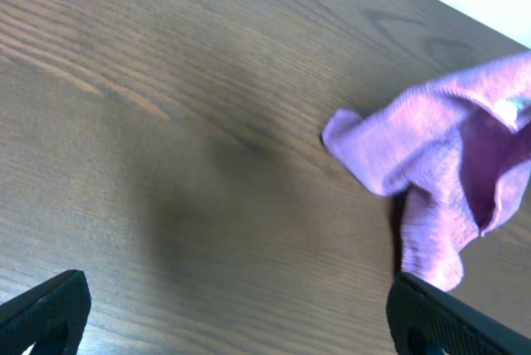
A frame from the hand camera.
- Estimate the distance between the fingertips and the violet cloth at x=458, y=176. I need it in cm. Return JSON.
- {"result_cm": 32.0}
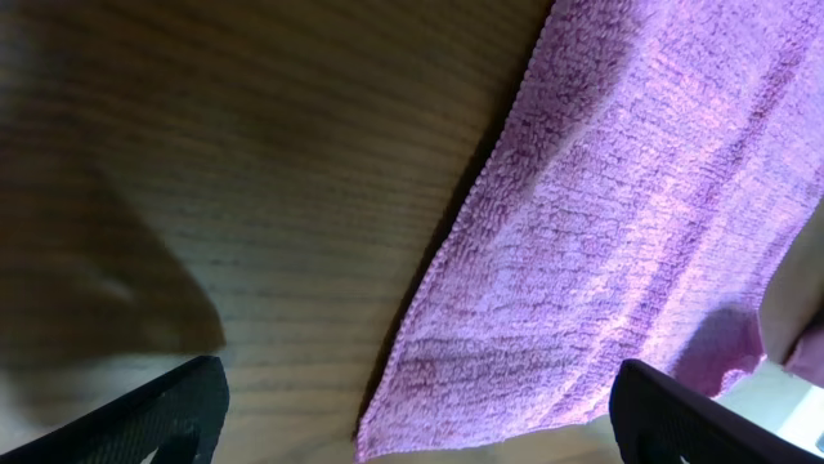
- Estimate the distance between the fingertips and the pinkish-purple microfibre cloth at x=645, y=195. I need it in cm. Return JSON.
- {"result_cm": 12.9}
